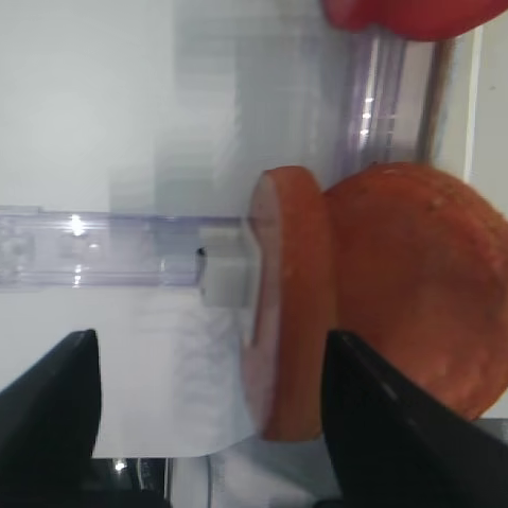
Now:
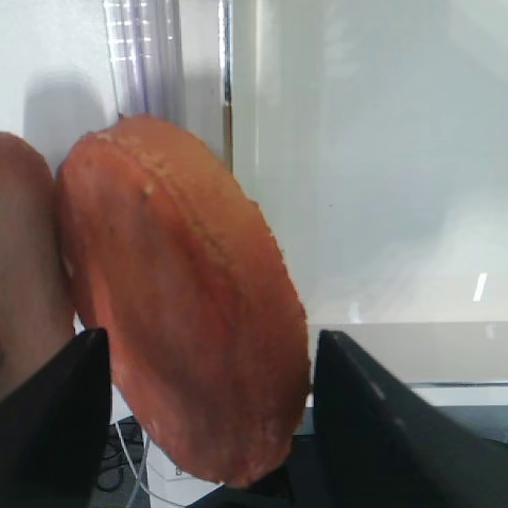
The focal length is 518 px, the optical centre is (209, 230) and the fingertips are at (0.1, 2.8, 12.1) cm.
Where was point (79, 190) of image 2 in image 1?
[345, 211]
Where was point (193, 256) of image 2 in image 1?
[475, 242]
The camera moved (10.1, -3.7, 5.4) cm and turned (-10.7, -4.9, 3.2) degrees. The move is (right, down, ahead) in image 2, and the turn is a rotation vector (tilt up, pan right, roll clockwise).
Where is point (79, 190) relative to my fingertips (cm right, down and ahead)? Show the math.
Same point in image 1: (345, 211)
Lens distortion: small
With the camera's turn undone = (345, 211) rotated by (10.7, 4.9, -3.2) degrees = (394, 101)
Parallax in x = 394 - 79 = 315 px
Pixels from centre = 394 - 209 = 185 px
Depth = (focal length × move right - pixels from centre × move ahead) / parallax = (518 × 10.1 - 185 × 5.4) / 315 = (5231.8 - 999) / 315 = 4232.8 / 315 = 13.4 cm
Right of the camera = (x - centre x) × depth / focal length = (79 - 209) × 13.4 / 518 = -3.4 cm
Down from the camera = (y - centre y) × depth / focal length = (190 - 230) × 13.4 / 518 = -1.0 cm
Offset = (right, down, depth) - fingertips = (-3.4, -1.0, 13.4) - (0.1, 2.8, 12.1) = (-3.5, -3.8, 1.3) cm
Between the fingers? no
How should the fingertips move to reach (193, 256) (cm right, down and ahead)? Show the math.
Same point in image 1: (475, 242)
Lens distortion: small
With the camera's turn undone = (475, 242) rotated by (10.7, 4.9, -3.2) degrees = (536, 125)
Parallax in x = 536 - 193 = 343 px
Pixels from centre = 536 - 209 = 327 px
Depth = (focal length × move right - pixels from centre × move ahead) / parallax = (518 × 10.1 - 327 × 5.4) / 343 = (5231.8 - 1765.8) / 343 = 3466 / 343 = 10.1 cm
Right of the camera = (x - centre x) × depth / focal length = (193 - 209) × 10.1 / 518 = -0.3 cm
Down from the camera = (y - centre y) × depth / focal length = (256 - 230) × 10.1 / 518 = 0.5 cm
Offset = (right, down, depth) - fingertips = (-0.3, 0.5, 10.1) - (0.1, 2.8, 12.1) = (-0.4, -2.3, -2.0) cm
Between the fingers? no
